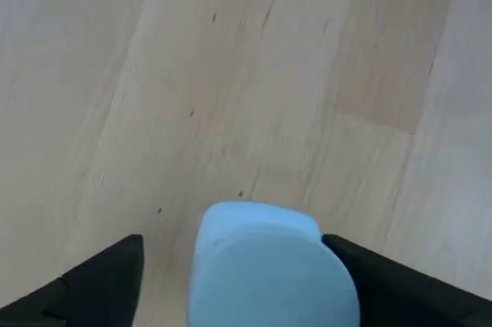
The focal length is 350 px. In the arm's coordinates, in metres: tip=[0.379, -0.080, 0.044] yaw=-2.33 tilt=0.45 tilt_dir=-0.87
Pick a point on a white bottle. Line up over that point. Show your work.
White bottle: at (274, 300)
Going straight down, the gripper lands at: (230, 253)
Offset right in the image ≈ 0.004 m
Offset up in the image ≈ -0.007 m
Image right, in the arm's axes = (cos(yaw), sin(yaw)) = (cos(-2.33), sin(-2.33)) = (-0.688, -0.725)
Image up, in the arm's axes = (-sin(yaw), cos(yaw)) = (0.725, -0.688)
Move = offset right × image right + offset up × image up = 0.004 × (-0.688, -0.725) + (-0.007) × (0.725, -0.688) = (-0.008, 0.002) m
Target = tip + move = (0.379, -0.080) + (-0.008, 0.002) = (0.371, -0.078) m
Distance to move = √((-0.008)² + 0.002²) = 0.008 m
Lined up to begin with (within 0.02 m)? 0.008 < 0.02, so yes
